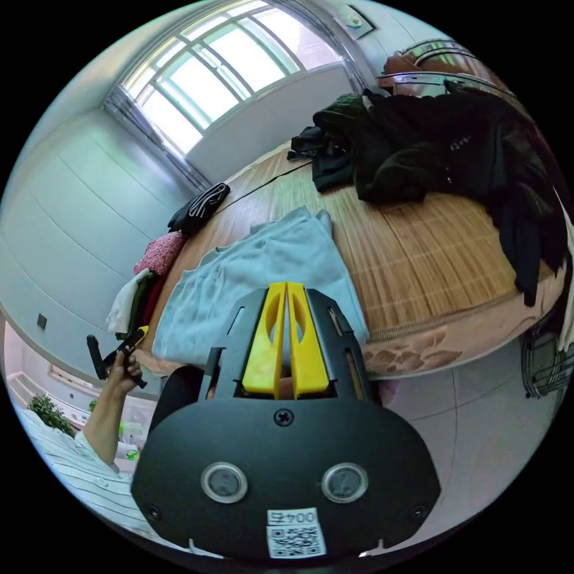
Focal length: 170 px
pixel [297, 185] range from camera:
0.491 metres
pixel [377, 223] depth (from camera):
0.259 metres
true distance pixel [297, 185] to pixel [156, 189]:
2.121 metres
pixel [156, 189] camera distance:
1.443 metres
